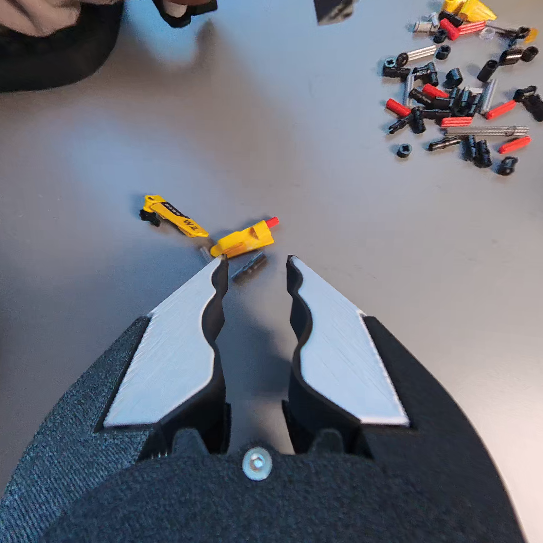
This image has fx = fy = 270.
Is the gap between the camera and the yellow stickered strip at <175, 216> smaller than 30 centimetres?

Yes.

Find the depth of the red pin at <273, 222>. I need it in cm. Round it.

~17 centimetres.

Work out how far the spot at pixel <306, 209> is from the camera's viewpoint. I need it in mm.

~175 millimetres.

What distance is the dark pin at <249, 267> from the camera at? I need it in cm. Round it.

~17 centimetres.

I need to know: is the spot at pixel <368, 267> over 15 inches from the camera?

No.

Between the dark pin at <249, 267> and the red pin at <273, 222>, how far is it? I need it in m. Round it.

~0.03 metres.

